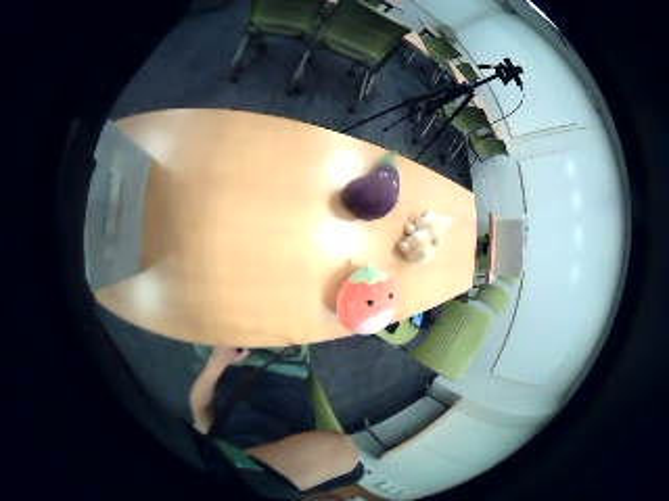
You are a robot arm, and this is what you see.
Operator: Pick the farther one: the point at (467, 282) or the point at (289, 335).
Robot: The point at (467, 282)
Operator: Pick the farther one: the point at (249, 218) or the point at (458, 253).
Robot: The point at (458, 253)
Operator: Pick the farther one: the point at (460, 257) or the point at (208, 312).
Robot: The point at (460, 257)
Operator: what is distance of the point at (343, 276) to the camera
No need to be exact. Spell it out.
Robot: Thirty-two centimetres
